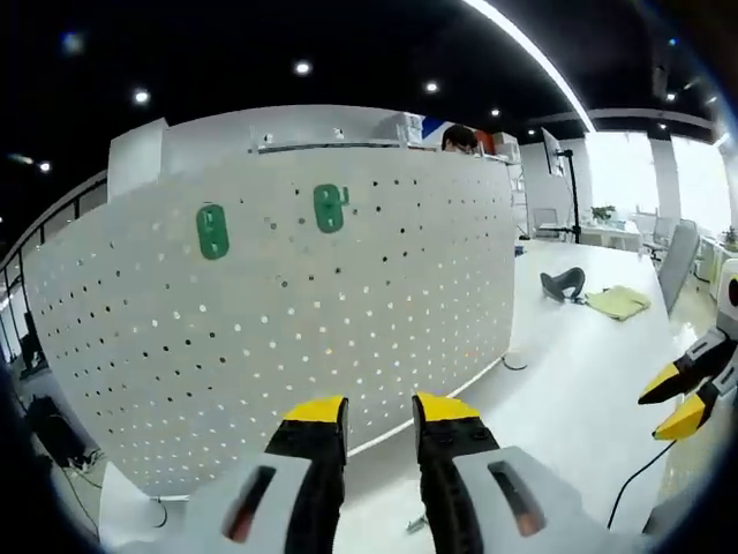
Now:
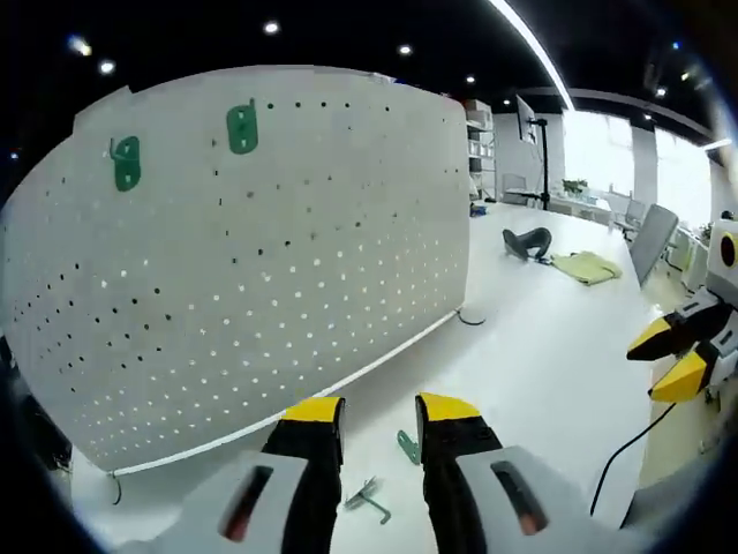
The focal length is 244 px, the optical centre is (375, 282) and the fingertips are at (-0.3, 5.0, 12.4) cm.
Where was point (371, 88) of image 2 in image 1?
[433, 162]
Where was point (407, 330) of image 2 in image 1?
[450, 374]
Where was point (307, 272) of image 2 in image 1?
[360, 323]
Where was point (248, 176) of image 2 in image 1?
[333, 251]
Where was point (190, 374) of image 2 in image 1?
[240, 412]
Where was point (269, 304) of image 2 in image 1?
[323, 352]
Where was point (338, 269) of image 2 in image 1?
[389, 319]
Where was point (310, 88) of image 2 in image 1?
[384, 166]
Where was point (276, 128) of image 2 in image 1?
[356, 206]
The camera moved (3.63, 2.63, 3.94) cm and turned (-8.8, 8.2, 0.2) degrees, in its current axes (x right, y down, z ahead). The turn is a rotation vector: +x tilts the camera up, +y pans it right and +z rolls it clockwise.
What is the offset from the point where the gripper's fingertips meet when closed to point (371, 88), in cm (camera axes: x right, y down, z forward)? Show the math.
Match in image 1: (433, 162)
Lens distortion: too large to triangulate
Estimated depth ~ 20.0 cm
Right of the camera ~ -0.4 cm
Down from the camera ~ -20.7 cm
Offset = (right, down, depth) - fingertips = (-0.4, -20.7, 20.0) - (-0.3, 5.0, 12.4) = (-0.1, -25.7, 7.6) cm
Between the fingers? no
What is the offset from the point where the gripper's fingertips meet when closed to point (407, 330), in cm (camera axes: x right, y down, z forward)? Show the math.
Match in image 1: (450, 374)
Lens distortion: too large to triangulate
Estimated depth ~ 35.7 cm
Right of the camera ~ 4.8 cm
Down from the camera ~ 7.2 cm
Offset = (right, down, depth) - fingertips = (4.8, 7.2, 35.7) - (-0.3, 5.0, 12.4) = (5.1, 2.2, 23.3) cm
Between the fingers? no
